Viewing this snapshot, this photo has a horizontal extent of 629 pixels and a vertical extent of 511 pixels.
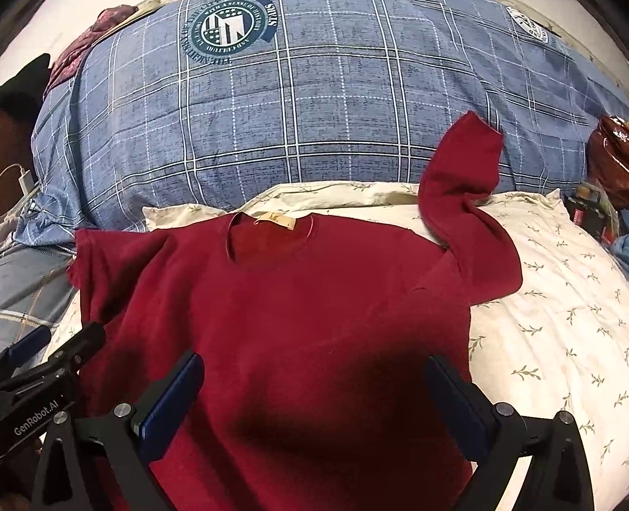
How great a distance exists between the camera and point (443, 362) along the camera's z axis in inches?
3.57

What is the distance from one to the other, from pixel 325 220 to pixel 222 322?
0.16 meters

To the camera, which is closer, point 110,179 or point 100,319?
point 100,319

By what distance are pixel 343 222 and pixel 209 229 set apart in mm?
164

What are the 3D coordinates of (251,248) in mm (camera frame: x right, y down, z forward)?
(-68, -8, 281)

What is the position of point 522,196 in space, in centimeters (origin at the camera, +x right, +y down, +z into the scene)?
(38.4, -11.7, 36.7)

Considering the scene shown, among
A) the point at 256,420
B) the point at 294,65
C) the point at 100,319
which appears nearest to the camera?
the point at 256,420

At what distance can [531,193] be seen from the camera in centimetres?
36.5

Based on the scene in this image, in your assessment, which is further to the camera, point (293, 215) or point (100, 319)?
point (293, 215)

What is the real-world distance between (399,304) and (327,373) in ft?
0.23

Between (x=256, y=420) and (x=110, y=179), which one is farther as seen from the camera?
(x=110, y=179)

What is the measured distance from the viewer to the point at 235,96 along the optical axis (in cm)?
32.7

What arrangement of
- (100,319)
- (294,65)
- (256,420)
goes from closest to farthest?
(256,420) → (100,319) → (294,65)

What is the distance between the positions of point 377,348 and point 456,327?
0.06 meters

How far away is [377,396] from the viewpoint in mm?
132

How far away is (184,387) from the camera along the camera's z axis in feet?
0.27

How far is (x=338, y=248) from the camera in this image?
264 mm

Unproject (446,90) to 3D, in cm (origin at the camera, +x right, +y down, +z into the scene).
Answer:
(20.7, -26.6, 31.9)

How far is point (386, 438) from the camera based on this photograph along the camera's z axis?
11.3cm

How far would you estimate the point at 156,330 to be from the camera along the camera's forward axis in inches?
7.54

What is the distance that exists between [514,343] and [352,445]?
16.2cm

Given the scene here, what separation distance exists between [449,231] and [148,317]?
1.001 feet

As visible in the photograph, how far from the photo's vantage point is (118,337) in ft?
0.61
